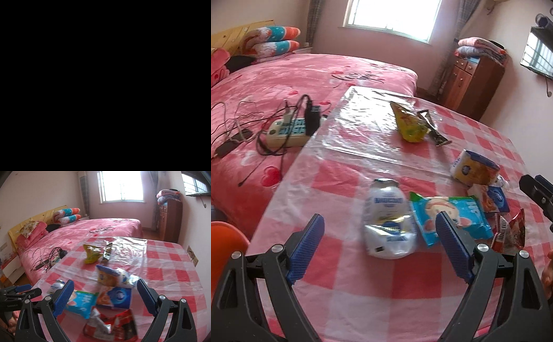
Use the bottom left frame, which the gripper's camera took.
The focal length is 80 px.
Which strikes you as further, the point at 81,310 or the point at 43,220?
the point at 43,220

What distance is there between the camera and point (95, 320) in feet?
0.37

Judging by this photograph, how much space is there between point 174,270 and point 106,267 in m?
0.23

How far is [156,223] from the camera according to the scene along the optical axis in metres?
1.97

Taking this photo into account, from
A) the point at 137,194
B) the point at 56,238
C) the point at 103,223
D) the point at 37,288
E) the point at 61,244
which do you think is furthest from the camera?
the point at 137,194

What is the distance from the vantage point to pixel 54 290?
7.82 inches

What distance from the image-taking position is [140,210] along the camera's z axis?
2058 mm

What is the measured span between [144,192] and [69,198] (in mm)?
2310

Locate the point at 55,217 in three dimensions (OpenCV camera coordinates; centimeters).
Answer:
(-127.2, -99.2, 170.0)

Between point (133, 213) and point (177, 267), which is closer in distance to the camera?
point (177, 267)

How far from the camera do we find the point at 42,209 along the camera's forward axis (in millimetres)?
1486

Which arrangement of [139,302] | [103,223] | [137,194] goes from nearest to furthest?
[139,302] → [103,223] → [137,194]

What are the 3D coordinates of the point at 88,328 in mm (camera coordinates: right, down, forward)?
(-37, 151, 126)

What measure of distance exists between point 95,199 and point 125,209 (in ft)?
3.51

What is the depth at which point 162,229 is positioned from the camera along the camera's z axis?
1.36 metres

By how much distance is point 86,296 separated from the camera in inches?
6.86

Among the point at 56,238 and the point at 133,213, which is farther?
the point at 133,213

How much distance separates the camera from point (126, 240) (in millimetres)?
442

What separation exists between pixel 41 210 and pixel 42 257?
71.19 inches

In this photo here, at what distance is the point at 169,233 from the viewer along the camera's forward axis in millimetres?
1138

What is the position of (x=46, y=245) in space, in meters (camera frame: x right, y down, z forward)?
(-0.764, -0.145, 0.908)

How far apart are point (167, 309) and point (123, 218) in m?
2.73

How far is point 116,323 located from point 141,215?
8.633 ft
